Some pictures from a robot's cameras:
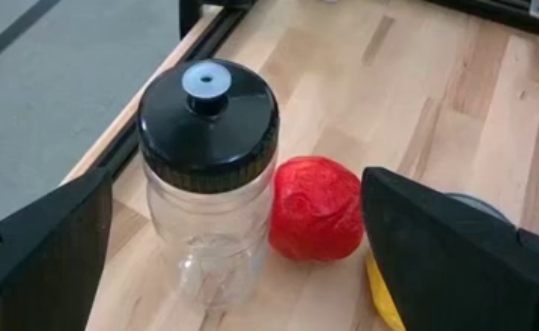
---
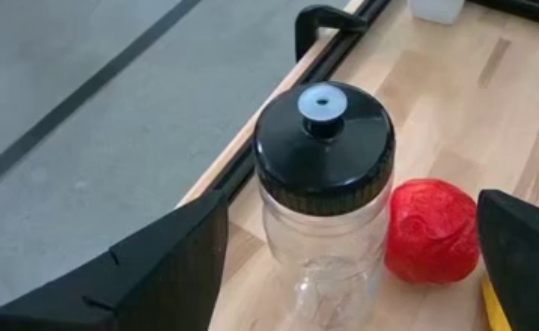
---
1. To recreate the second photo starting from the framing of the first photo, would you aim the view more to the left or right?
Left
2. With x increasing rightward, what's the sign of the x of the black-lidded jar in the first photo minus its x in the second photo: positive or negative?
Negative
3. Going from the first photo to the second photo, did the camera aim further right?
No
